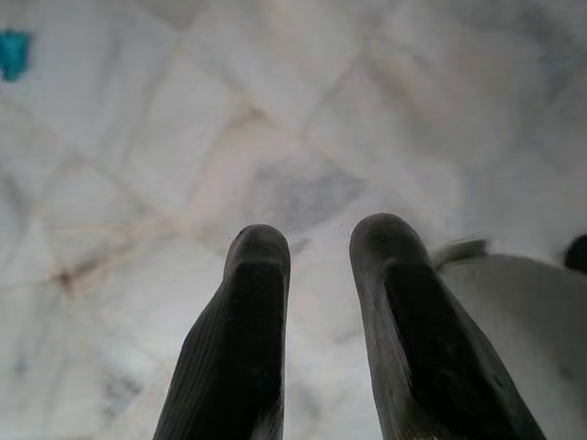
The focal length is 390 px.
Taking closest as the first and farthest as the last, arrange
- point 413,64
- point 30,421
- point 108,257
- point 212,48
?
point 413,64 → point 212,48 → point 108,257 → point 30,421

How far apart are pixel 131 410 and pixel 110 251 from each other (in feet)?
1.039

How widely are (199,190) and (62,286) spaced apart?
14.64 inches

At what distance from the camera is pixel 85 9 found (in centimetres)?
77.9

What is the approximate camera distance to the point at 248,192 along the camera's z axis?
2.163 ft

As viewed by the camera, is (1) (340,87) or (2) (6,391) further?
(2) (6,391)

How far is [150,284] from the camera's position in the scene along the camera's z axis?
0.726 meters

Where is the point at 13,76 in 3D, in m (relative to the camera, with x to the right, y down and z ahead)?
(-0.565, -0.291, 0.790)

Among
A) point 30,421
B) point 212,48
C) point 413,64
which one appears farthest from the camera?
point 30,421

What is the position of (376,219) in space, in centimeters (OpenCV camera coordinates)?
(2.4, 0.0, 11.2)

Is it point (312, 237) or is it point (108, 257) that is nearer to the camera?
point (312, 237)

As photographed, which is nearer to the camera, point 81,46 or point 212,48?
point 212,48

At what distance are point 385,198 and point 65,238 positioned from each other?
24.62 inches

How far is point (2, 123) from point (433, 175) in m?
0.851

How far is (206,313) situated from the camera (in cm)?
6.6

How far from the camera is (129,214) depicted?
729mm

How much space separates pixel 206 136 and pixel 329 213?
0.248 m

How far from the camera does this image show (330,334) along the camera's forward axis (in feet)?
2.126

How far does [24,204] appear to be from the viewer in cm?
80.0

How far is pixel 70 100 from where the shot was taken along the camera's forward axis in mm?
777

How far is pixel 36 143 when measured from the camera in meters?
0.792

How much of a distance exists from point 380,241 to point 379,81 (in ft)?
1.890

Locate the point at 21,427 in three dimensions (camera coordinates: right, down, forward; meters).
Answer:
(-0.578, 0.441, 0.826)
